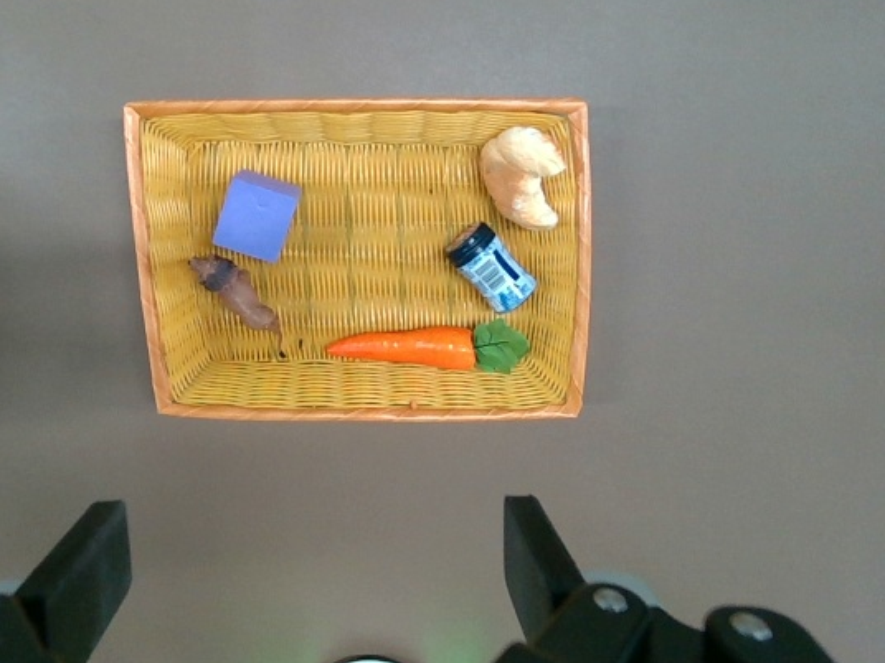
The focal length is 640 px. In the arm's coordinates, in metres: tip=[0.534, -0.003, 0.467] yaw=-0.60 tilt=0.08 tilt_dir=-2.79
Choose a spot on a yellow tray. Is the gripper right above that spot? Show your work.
Yellow tray: pixel (147, 272)
Where the gripper would land: (367, 249)
Error right in the picture ≈ -0.191 m
Error up in the picture ≈ -0.010 m
Picture right, in the arm's axes = (cos(yaw), sin(yaw)) = (cos(-0.60), sin(-0.60)) = (0.825, -0.565)
Picture up, in the arm's axes = (-sin(yaw), cos(yaw)) = (0.565, 0.825)
Move = error right * picture right + error up * picture up = -0.191 * (0.825, -0.565) + (-0.010) * (0.565, 0.825) = (-0.163, 0.100) m
Goal = tip + move = (0.534, -0.003) + (-0.163, 0.100) = (0.371, 0.097) m
Distance to move = sqrt((-0.163)^2 + 0.100^2) = 0.191 m
Lined up (within 0.02 m)? 0.191 >= 0.02, so no
